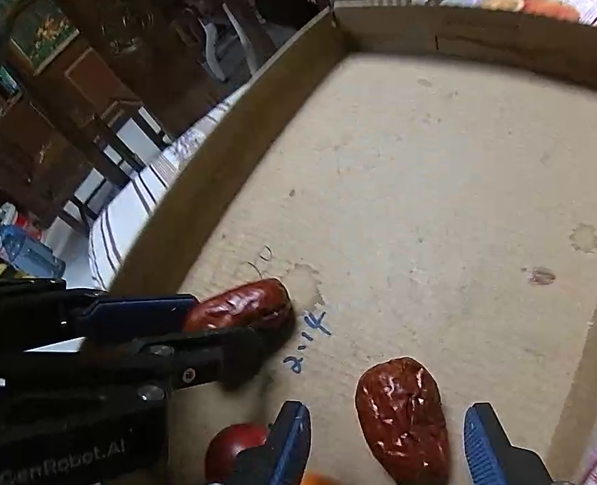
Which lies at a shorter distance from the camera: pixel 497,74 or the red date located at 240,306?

the red date located at 240,306

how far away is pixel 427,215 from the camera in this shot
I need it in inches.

7.2 inches

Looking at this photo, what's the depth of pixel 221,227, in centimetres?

23.6 centimetres

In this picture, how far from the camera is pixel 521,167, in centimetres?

17.8 centimetres

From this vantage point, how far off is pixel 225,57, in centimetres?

214.8 centimetres

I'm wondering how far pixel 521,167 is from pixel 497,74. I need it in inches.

3.0 inches

